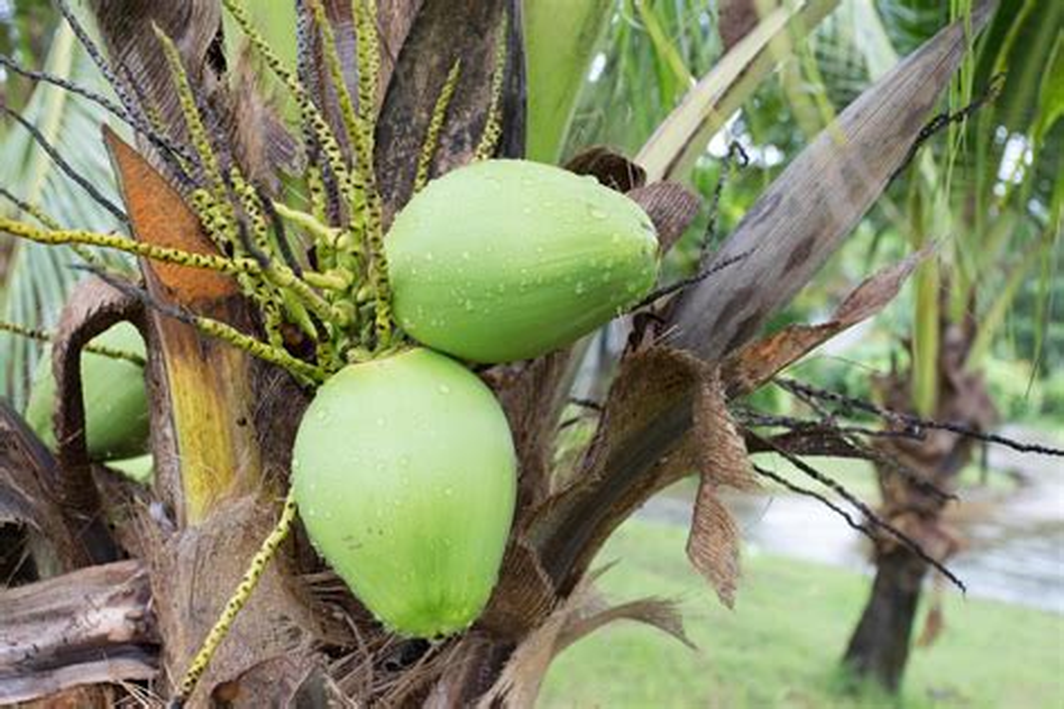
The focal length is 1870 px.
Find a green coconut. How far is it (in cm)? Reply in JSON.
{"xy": [409, 487], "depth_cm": 143.0}
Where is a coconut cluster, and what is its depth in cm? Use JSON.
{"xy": [432, 411], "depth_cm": 146.1}
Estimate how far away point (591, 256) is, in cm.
148.2
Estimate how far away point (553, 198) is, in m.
1.493
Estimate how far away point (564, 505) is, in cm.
176.2
